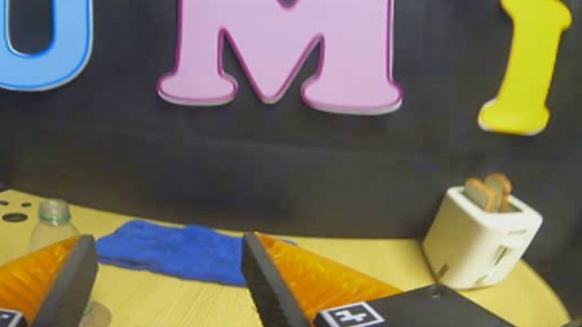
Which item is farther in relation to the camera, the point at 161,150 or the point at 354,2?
the point at 161,150

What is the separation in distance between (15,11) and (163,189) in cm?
50.7

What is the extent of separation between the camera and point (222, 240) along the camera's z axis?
0.63 metres

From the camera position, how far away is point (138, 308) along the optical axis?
1.395ft

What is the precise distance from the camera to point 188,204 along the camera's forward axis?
0.63 metres

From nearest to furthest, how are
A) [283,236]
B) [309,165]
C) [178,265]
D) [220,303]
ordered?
[220,303], [178,265], [309,165], [283,236]

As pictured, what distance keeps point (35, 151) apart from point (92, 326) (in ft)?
1.45

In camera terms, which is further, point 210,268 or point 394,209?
point 394,209

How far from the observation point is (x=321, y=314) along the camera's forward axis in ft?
0.30

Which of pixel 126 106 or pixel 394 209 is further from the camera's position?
pixel 394 209

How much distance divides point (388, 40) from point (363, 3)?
0.07m

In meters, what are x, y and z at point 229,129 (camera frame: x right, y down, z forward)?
(-0.098, -0.062, 0.565)

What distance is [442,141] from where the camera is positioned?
57.2 centimetres

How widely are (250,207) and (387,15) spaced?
0.43m

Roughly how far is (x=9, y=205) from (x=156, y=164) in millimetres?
403

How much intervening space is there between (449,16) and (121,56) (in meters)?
0.56

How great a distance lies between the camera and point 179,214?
0.65 meters

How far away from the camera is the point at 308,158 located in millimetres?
588

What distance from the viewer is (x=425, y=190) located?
617 mm

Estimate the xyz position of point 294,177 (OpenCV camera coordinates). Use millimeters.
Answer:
(7, 27, 605)

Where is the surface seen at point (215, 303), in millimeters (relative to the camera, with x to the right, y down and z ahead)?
(-92, 232, 474)

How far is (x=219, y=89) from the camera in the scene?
53.3 cm

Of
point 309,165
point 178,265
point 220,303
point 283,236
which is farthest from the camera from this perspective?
point 283,236
